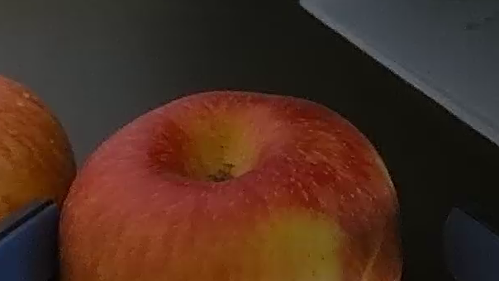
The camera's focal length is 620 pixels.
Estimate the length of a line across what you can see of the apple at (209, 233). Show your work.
Real span ~ 6.5 cm
Edge pixels: (59, 242), (397, 224)
Span in pixels = sqrt((397 - 59)**2 + (242 - 224)**2) = 338 px
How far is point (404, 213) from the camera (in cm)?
20.4
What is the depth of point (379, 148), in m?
0.238
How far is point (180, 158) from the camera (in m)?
0.122
